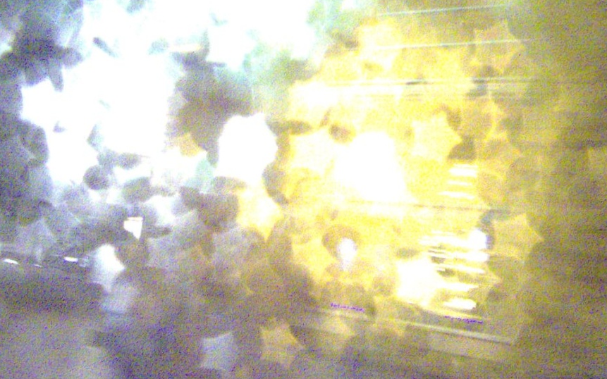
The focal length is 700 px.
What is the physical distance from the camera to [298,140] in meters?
6.07

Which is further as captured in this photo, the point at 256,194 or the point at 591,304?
the point at 256,194

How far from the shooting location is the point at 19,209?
103 ft

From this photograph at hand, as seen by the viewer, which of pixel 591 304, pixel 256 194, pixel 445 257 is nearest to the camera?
pixel 591 304

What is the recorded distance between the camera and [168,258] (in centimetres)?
502

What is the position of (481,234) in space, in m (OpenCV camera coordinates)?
(1.32, 0.34, 5.42)

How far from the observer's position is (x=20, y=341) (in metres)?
7.67

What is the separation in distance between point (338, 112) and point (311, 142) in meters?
0.43

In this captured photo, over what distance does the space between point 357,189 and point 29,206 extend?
28608mm

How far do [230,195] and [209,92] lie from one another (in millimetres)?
962

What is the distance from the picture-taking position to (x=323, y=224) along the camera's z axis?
20.4 ft

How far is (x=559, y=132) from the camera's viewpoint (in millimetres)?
5016

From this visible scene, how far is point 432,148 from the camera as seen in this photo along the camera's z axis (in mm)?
21734

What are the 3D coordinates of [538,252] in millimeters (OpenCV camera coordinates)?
(1592, 429, 4974)

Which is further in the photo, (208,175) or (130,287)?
(208,175)

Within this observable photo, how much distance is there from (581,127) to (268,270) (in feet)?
8.31

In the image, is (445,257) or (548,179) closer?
(548,179)

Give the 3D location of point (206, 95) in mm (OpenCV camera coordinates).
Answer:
(-929, -846, 6589)

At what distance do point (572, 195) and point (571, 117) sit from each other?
51cm

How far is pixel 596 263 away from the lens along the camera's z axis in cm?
479

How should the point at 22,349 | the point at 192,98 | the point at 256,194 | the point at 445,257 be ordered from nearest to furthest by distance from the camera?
the point at 445,257 < the point at 256,194 < the point at 192,98 < the point at 22,349

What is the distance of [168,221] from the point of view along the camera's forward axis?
195 inches

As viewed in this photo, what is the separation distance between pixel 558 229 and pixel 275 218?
217 centimetres
